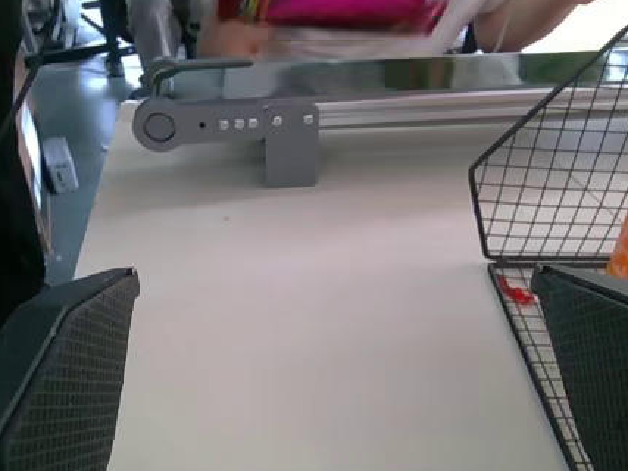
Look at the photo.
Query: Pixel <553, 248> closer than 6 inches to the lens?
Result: No
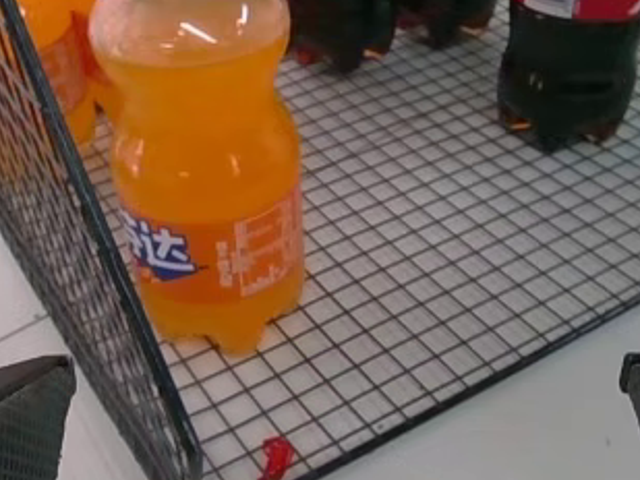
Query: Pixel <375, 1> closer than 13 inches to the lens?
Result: No
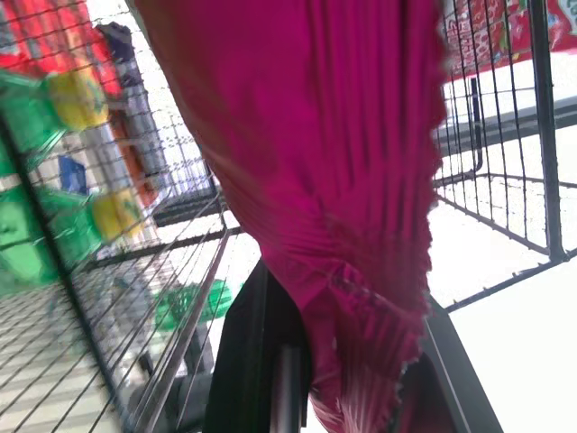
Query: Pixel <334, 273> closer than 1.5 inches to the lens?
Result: No
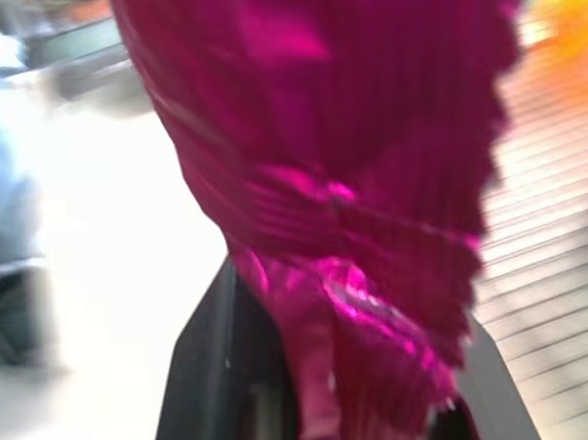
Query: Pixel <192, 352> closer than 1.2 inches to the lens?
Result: No
